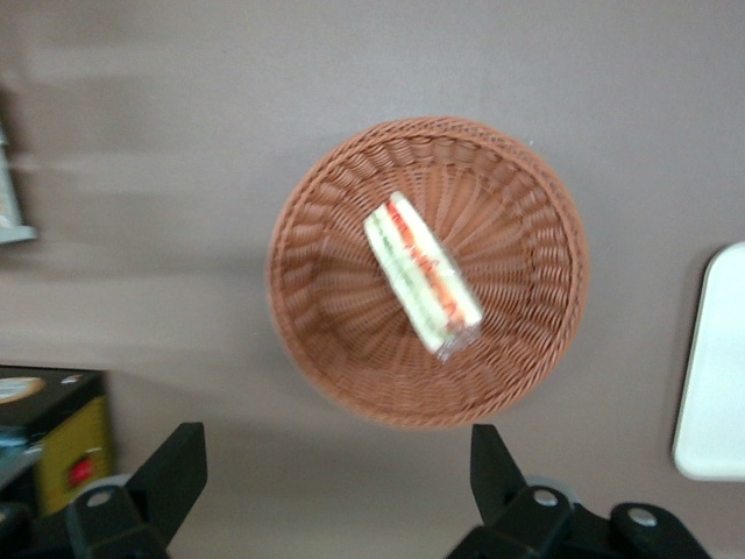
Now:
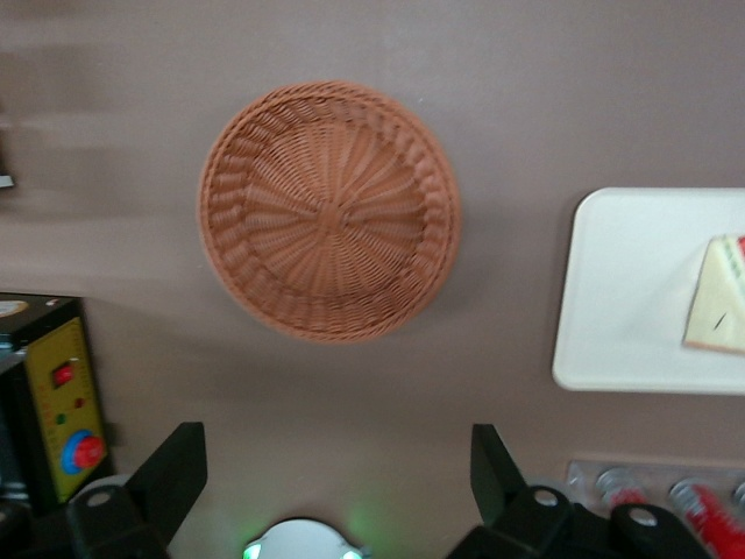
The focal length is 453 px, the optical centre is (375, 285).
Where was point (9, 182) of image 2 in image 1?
[30, 233]
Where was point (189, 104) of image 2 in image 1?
[257, 143]
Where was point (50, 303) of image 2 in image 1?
[69, 380]
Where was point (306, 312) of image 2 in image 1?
[388, 390]
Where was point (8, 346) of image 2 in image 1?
[20, 442]
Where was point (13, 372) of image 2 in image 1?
[21, 478]
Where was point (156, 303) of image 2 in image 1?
[198, 378]
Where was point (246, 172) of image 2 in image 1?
[323, 224]
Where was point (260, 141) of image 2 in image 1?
[344, 187]
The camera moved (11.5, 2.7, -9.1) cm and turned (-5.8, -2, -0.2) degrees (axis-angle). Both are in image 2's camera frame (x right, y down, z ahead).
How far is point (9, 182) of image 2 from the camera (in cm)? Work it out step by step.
In image 1: (30, 233)
Lens distortion: small
Without the rotation = (30, 233) rotated by (5.8, 2, 0.2) degrees = (49, 187)
Parallax in x = 49 − 9 = 40 px
Pixels from centre = 49 − 375 = -326 px
Depth = (focal length × move right − pixels from centre × move ahead) ÷ parallax = (453 × 11.5 − (-326) × (-9.1)) ÷ 40 = (5209.5 − 2966.6) ÷ 40 = 2242.9 ÷ 40 = 56.1 cm
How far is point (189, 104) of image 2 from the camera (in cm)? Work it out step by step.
In image 1: (257, 143)
Lens distortion: small
Without the rotation = (257, 143) rotated by (5.8, 2, 0.2) degrees = (270, 92)
Parallax in x = 270 − 189 = 81 px
Pixels from centre = 270 − 375 = -105 px
Depth = (focal length × move right − pixels from centre × move ahead) ÷ parallax = (453 × 11.5 − (-105) × (-9.1)) ÷ 81 = (5209.5 − 955.5) ÷ 81 = 4254 ÷ 81 = 52.5 cm
